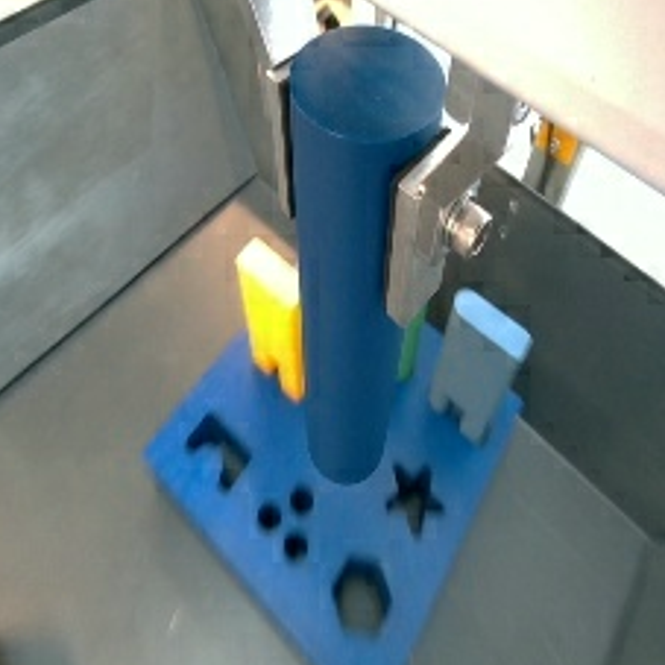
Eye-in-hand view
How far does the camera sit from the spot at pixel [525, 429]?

Somewhere near 17.3 inches.

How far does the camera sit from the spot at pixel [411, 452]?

Somewhere near 14.7 inches.

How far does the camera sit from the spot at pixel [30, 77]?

Somewhere near 17.7 inches.

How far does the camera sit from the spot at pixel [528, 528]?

Somewhere near 15.7 inches.

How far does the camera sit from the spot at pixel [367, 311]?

Somewhere near 5.5 inches.

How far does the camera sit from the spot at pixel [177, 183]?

Somewhere near 20.8 inches.

